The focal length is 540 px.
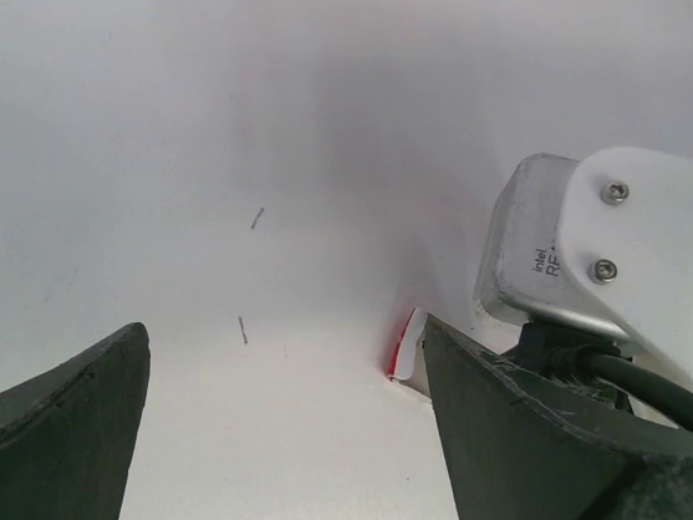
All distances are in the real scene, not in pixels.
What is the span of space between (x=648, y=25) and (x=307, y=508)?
1.446 ft

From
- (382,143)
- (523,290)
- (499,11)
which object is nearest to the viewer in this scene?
(523,290)

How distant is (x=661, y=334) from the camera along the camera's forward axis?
116 mm

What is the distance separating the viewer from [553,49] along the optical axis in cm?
38.4

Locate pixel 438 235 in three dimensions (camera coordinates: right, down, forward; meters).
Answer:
(0.050, -0.013, 0.302)

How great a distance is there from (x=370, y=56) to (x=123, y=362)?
0.240 meters

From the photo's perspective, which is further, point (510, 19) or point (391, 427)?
point (510, 19)

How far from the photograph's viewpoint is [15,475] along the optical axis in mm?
72

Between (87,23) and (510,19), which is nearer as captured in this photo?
(87,23)

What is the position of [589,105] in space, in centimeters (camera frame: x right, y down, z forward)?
(16.6, -10.7, 39.0)

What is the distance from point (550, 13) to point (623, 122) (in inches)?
3.68

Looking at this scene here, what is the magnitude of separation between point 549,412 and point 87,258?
18.8 cm

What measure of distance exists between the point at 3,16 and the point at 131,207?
9.7 cm

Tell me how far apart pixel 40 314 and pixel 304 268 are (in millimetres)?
117

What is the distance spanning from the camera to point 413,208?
298mm

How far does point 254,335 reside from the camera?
0.788 ft

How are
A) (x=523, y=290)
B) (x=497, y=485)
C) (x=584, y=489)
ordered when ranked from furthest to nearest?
(x=523, y=290) → (x=497, y=485) → (x=584, y=489)

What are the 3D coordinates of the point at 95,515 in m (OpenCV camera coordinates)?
(-0.051, 0.052, 0.102)

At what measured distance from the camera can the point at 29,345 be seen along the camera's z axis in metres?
0.195

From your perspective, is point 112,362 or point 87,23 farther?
point 87,23

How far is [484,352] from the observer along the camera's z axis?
12.0 centimetres

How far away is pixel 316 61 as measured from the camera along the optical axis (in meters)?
0.288

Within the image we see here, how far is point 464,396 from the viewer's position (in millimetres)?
117
